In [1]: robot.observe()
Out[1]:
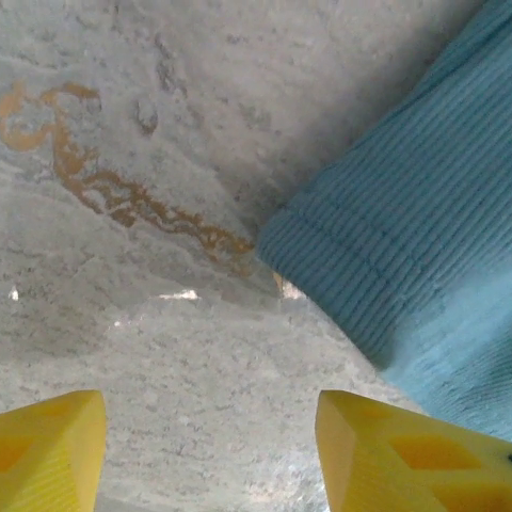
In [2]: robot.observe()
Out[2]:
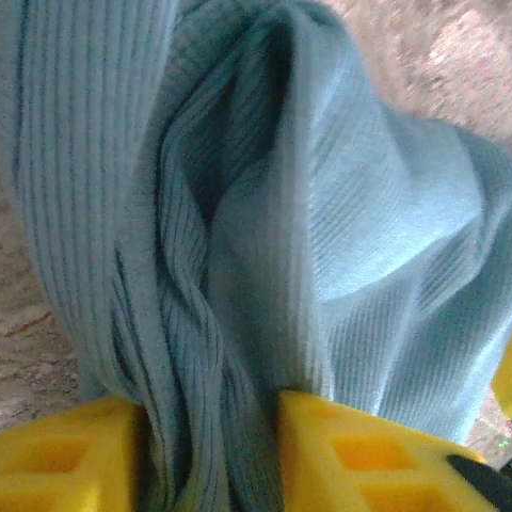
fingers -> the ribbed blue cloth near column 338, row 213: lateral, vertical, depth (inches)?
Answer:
1.1 inches to the right; 1.6 inches up; 0.7 inches forward
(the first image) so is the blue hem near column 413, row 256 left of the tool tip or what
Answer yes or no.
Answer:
no
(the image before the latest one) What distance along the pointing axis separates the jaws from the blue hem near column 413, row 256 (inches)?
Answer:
0.4 inches
